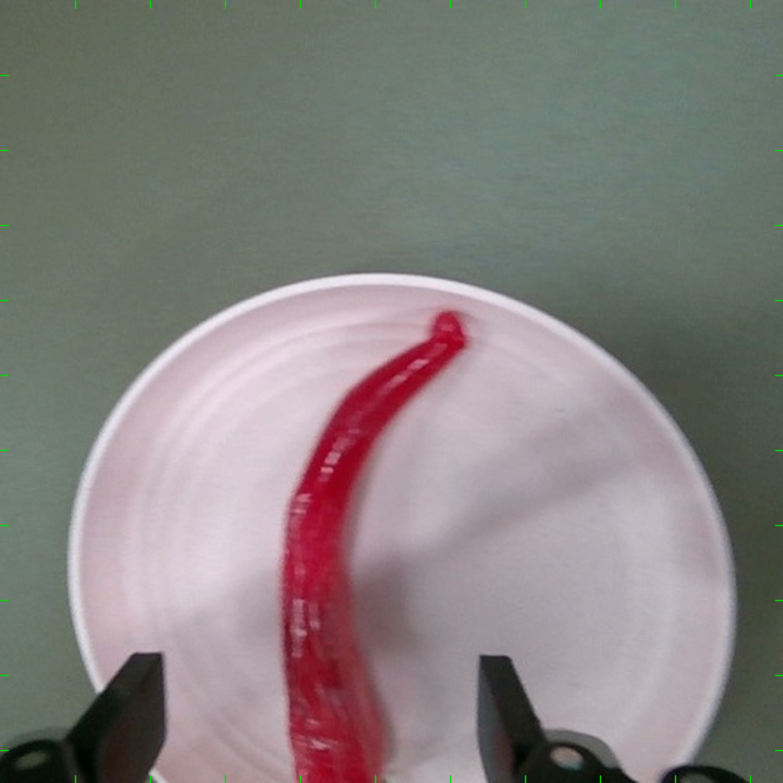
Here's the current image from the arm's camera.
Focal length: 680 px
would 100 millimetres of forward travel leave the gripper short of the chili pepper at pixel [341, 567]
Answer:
nope
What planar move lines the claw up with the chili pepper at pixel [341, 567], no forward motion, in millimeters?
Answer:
right: 3 millimetres and up: 11 millimetres
